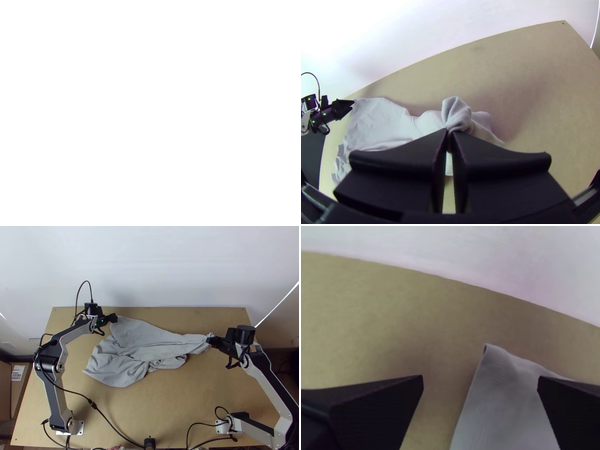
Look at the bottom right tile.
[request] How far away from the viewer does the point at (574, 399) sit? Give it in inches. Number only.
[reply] 2.5
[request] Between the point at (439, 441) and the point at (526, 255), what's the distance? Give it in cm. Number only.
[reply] 18.1
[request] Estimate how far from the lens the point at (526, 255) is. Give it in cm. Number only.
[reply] 16.9
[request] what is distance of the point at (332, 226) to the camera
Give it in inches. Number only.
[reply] 5.5
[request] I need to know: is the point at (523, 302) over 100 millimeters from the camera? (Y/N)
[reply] Y
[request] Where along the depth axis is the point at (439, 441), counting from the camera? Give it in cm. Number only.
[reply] 11.7
